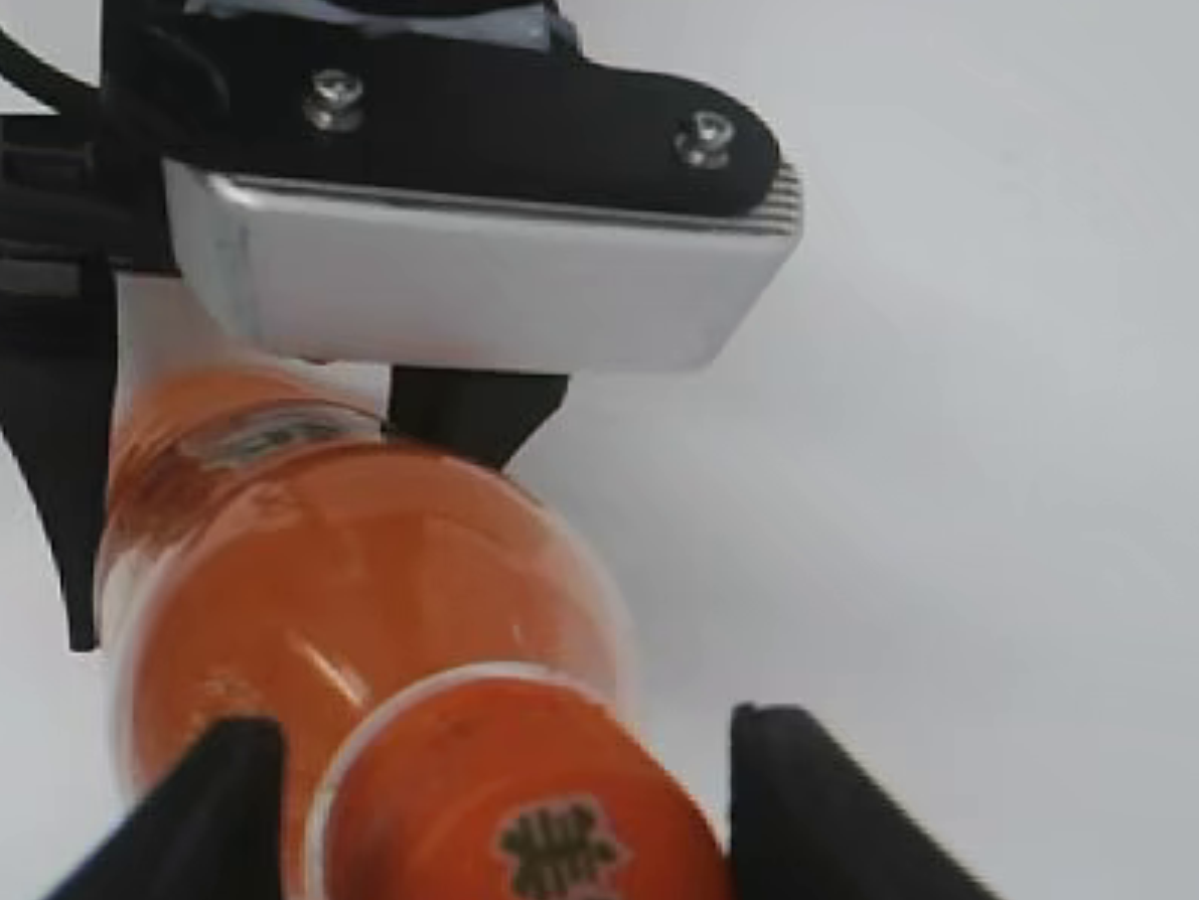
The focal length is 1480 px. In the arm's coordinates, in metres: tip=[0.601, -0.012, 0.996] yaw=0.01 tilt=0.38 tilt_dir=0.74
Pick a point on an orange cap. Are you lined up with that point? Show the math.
Orange cap: at (530, 892)
Where the gripper would land: (511, 832)
Offset right in the picture ≈ -0.003 m
Offset up in the picture ≈ 0.001 m
Picture right, in the arm's axes = (cos(yaw), sin(yaw)) = (cos(0.01), sin(0.01)) = (1.000, 0.010)
Picture up, in the arm's axes = (-sin(yaw), cos(yaw)) = (-0.010, 1.000)
Move = offset right × picture right + offset up × picture up = -0.003 × (1.000, 0.010) + 0.001 × (-0.010, 1.000) = (-0.003, 0.001) m
New position = tip + move = (0.601, -0.012) + (-0.003, 0.001) = (0.598, -0.011) m
Distance to move = √((-0.003)² + 0.001²) = 0.003 m
Lined up (within 0.02 m)? 0.003 < 0.02, so yes
